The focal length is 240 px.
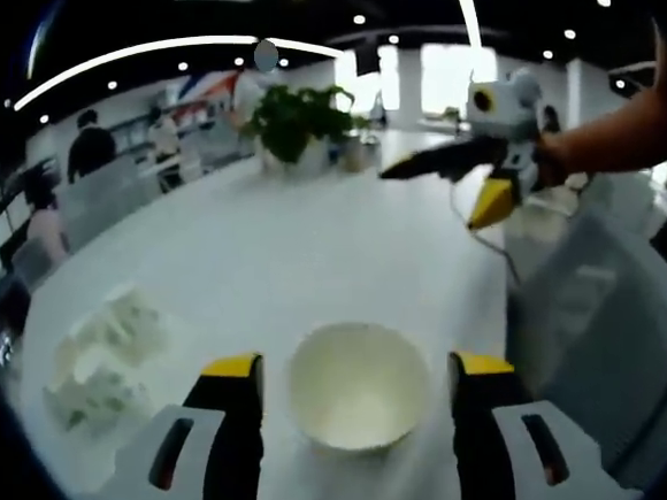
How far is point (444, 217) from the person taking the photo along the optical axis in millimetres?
427

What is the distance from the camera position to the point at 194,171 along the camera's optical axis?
2225 millimetres

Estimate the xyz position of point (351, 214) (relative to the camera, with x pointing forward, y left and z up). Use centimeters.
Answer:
(47.4, -3.5, 6.9)

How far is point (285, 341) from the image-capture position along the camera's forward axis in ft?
0.770

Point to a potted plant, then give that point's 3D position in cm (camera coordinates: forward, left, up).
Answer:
(297, 118), at (59.5, 10.3, 35.6)

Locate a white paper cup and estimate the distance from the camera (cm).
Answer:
(360, 385), 10.5 cm

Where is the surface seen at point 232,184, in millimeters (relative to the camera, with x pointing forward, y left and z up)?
(799, 361, 232)

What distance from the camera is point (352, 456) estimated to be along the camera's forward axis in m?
0.132

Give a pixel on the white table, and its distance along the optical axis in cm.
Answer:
(303, 256), 36.2 cm

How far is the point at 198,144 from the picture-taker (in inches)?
84.65

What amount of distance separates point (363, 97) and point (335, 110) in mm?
5185

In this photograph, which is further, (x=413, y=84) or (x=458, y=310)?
(x=413, y=84)

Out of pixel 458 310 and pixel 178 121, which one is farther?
pixel 178 121

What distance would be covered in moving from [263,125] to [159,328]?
0.632m

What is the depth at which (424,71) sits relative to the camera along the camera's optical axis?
148.52 inches

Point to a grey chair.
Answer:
(602, 302)

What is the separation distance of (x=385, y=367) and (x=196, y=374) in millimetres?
204

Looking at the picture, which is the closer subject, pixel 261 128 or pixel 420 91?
pixel 261 128

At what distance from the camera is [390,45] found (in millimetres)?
3772

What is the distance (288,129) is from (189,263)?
1.501 feet

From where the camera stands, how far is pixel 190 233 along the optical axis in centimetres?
48.8
